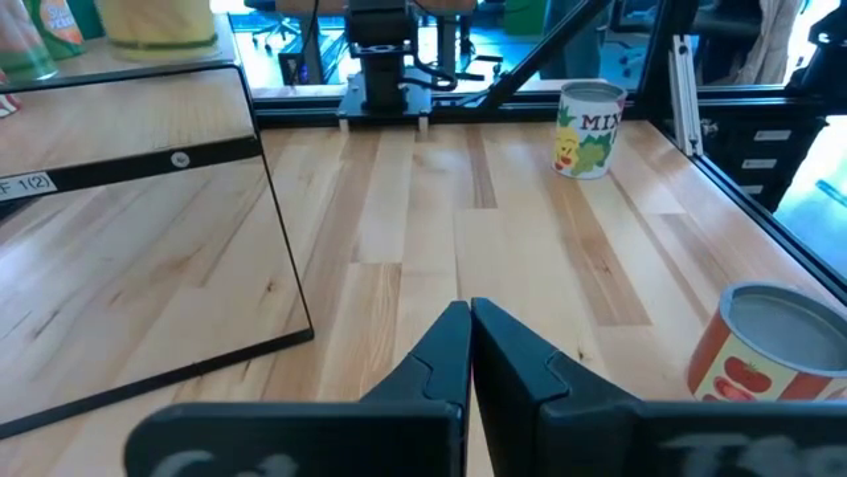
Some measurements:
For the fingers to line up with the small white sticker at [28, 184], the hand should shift eighteen centimetres left.
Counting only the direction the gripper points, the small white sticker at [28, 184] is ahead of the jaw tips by eight centimetres.
